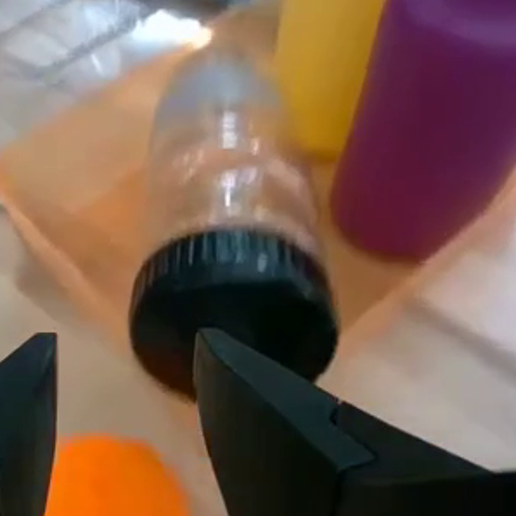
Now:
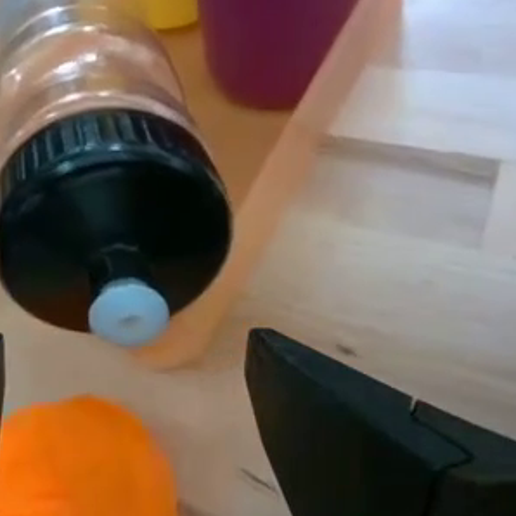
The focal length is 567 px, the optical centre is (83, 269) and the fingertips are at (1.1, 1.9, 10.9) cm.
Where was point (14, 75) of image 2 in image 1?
[187, 167]
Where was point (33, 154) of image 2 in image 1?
[189, 251]
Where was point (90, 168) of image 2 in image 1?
[237, 282]
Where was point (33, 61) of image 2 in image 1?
[205, 165]
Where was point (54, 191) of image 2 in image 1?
[203, 283]
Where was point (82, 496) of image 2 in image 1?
out of view
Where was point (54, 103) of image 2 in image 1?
[216, 212]
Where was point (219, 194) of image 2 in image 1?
[332, 328]
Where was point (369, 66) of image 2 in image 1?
[473, 253]
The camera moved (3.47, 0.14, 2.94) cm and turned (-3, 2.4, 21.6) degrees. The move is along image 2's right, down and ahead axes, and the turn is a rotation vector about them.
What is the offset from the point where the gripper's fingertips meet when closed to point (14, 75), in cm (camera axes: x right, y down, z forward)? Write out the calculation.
In image 1: (187, 167)
Lens distortion: small
Without the rotation = (187, 167) rotated by (3, -2.4, -21.6) degrees = (114, 110)
Disparity in x = 114 - 14 = 100 px
Pixels from centre = 114 - 83 = 31 px
Depth = (focal length * move right - pixels from centre * move ahead) / disparity = (567 * 3.47 - 31 * 2.94) / 100 = (1967.49 - 91.14) / 100 = 1876.35 / 100 = 18.8 cm
Right of the camera = (x - centre x) * depth / focal length = (14 - 83) * 18.8 / 567 = -2.3 cm
Down from the camera = (y - centre y) * depth / focal length = (75 - 269) * 18.8 / 567 = -6.4 cm
From the fingertips = (right, down, depth) - fingertips = (-2.3, -6.4, 18.8) - (1.1, 1.9, 10.9) = (-3.4, -8.3, 7.9) cm
Between the fingers? no
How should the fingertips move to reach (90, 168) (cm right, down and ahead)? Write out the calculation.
In image 1: (237, 282)
Lens distortion: small
Without the rotation = (237, 282) rotated by (3, -2.4, -21.6) degrees = (201, 200)
Disparity in x = 201 - 90 = 111 px
Pixels from centre = 201 - 83 = 118 px
Depth = (focal length * move right - pixels from centre * move ahead) / disparity = (567 * 3.47 - 118 * 2.94) / 111 = (1967.49 - 346.92) / 111 = 1620.57 / 111 = 14.6 cm
Right of the camera = (x - centre x) * depth / focal length = (90 - 83) * 14.6 / 567 = 0.2 cm
Down from the camera = (y - centre y) * depth / focal length = (168 - 269) * 14.6 / 567 = -2.6 cm
From the fingertips = (right, down, depth) - fingertips = (0.2, -2.6, 14.6) - (1.1, 1.9, 10.9) = (-0.9, -4.5, 3.7) cm
Between the fingers? no
